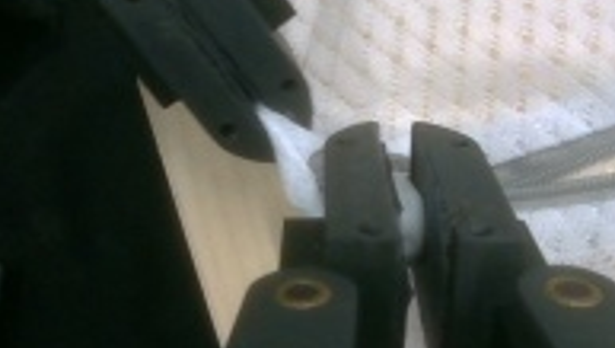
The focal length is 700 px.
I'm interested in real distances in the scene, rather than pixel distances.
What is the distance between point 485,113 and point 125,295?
0.11 m

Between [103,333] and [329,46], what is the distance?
0.342 ft

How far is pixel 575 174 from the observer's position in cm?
13.4

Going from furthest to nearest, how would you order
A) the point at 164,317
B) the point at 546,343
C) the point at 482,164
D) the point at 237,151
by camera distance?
the point at 164,317
the point at 237,151
the point at 482,164
the point at 546,343

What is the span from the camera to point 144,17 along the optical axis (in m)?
0.11

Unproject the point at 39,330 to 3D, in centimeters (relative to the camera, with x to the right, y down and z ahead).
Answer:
(-7.4, 4.3, 19.7)

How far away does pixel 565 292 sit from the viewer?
6.8cm

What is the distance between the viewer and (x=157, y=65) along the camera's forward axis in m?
0.11

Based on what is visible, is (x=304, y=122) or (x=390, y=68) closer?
(x=304, y=122)

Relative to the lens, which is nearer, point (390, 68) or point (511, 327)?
point (511, 327)

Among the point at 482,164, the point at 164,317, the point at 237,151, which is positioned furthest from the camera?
the point at 164,317

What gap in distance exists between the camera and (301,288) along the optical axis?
71 mm

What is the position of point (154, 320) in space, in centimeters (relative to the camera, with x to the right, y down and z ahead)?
(-4.1, 4.0, 19.3)

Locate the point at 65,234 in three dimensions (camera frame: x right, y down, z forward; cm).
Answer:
(-6.6, 1.6, 19.4)

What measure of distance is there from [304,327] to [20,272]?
15.3cm

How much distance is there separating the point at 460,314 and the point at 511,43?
85 mm

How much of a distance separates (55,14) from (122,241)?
6.9 cm

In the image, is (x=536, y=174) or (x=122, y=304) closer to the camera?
(x=536, y=174)

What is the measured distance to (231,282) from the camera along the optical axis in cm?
14.3

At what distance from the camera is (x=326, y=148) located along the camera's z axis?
0.09m

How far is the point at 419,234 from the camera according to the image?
0.290ft

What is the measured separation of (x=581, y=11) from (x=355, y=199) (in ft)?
0.28

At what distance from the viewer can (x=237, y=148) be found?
113 millimetres
